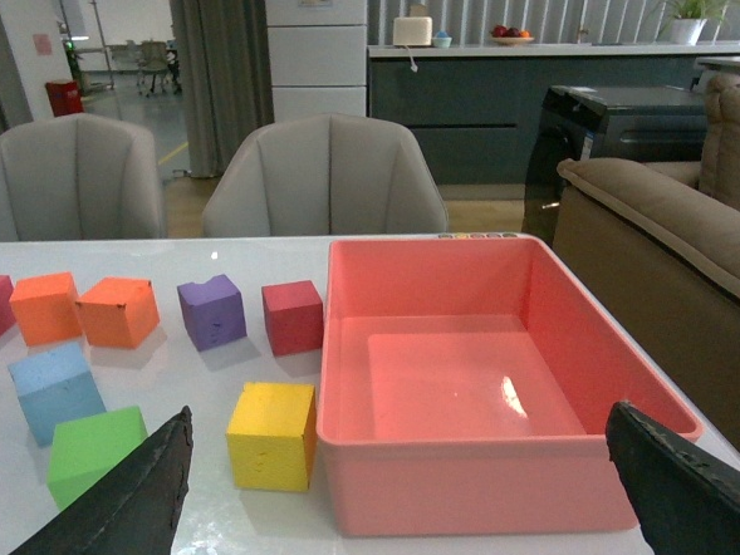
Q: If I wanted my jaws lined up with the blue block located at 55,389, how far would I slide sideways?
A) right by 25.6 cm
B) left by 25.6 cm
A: B) left by 25.6 cm
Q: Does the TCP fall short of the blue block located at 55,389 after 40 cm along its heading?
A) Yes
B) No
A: B) No
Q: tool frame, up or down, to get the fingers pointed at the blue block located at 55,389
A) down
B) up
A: A) down
